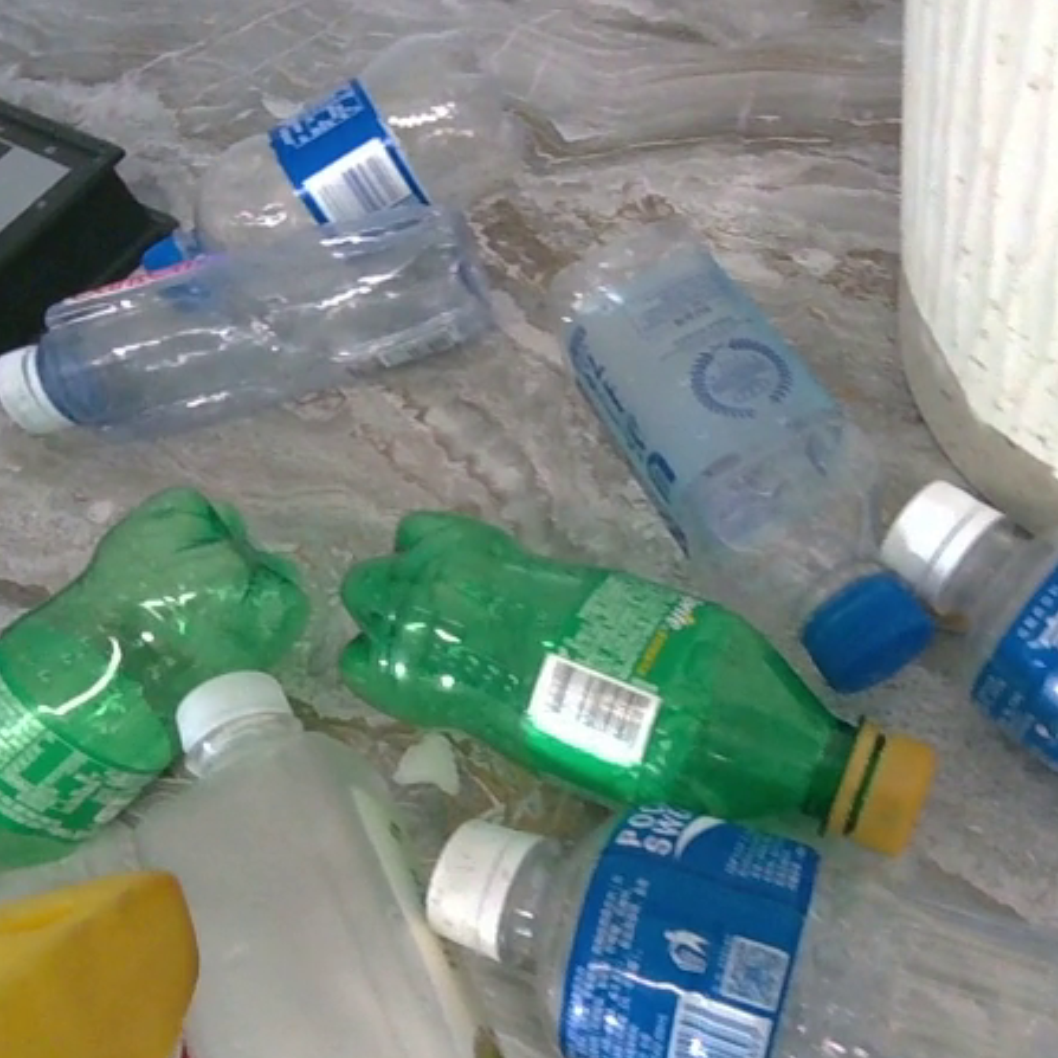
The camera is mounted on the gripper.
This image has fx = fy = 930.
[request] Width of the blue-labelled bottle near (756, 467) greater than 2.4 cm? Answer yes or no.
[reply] Yes.
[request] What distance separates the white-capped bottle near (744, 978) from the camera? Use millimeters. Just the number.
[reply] 185
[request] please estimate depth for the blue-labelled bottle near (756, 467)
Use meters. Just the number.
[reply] 0.251
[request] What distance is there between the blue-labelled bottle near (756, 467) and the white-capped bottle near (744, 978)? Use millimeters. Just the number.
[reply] 128
